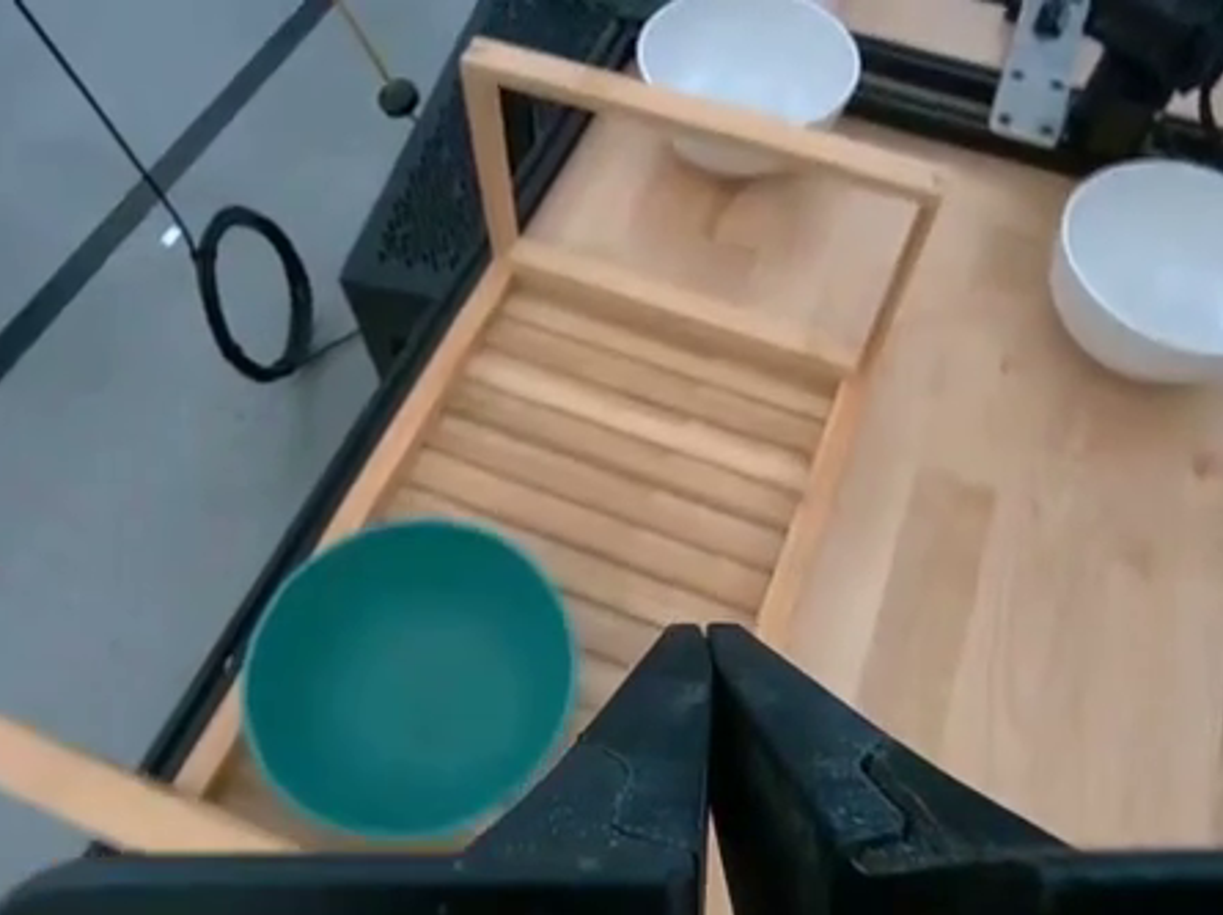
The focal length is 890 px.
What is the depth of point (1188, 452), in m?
0.55
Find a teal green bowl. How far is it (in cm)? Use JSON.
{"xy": [413, 644], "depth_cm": 45.9}
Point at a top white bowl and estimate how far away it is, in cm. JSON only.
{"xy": [1188, 287], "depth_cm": 57.1}
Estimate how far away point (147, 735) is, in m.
1.27
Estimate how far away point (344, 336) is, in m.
1.60
